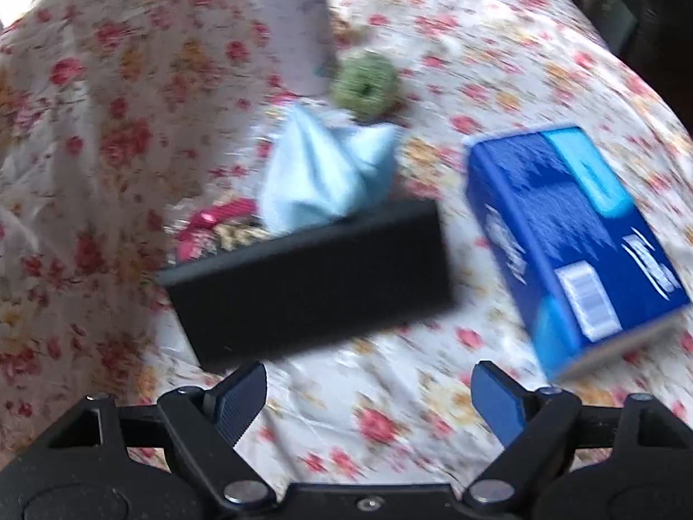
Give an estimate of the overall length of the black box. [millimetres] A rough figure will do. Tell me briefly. Looks like 165 mm.
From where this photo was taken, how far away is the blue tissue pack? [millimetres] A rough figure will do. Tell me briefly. 220 mm or so.
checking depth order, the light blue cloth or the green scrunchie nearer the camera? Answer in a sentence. The light blue cloth is nearer the lens.
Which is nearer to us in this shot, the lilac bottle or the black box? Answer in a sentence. That's the black box.
